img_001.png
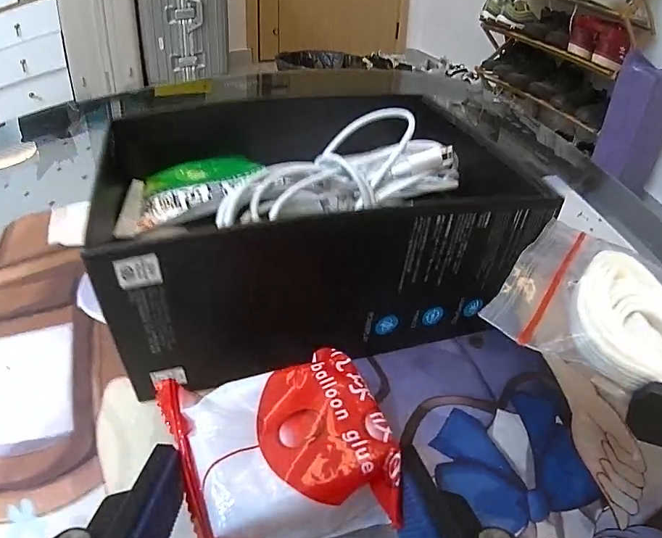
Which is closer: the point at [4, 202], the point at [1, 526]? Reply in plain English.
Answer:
It's the point at [1, 526].
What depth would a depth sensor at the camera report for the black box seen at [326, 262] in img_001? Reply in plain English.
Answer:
Roughly 14.3 centimetres.
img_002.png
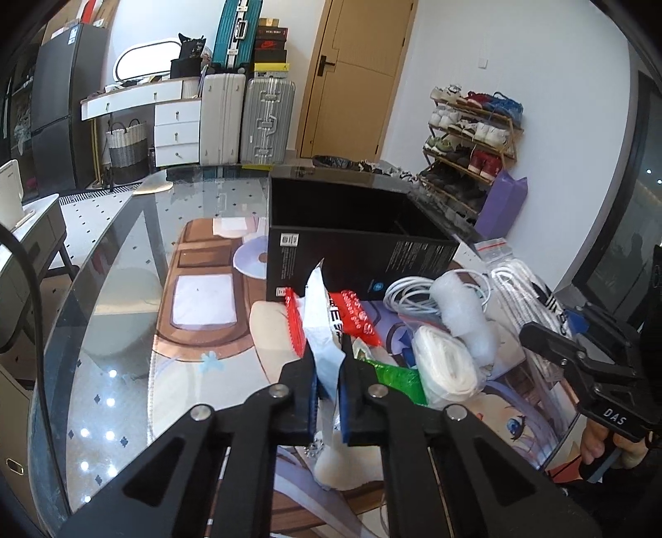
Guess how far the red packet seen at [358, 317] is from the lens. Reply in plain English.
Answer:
19.2 centimetres or so.
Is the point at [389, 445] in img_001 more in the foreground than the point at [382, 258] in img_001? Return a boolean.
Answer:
true
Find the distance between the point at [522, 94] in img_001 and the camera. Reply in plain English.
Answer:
The point at [522, 94] in img_001 sits about 153.7 centimetres away.
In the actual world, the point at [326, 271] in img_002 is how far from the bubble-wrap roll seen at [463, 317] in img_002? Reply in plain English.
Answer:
Somewhere around 11.9 centimetres.
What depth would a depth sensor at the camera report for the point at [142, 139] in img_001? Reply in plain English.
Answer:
That's 20.2 centimetres.
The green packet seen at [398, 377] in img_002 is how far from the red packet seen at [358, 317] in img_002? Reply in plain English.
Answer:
Around 5.6 centimetres.
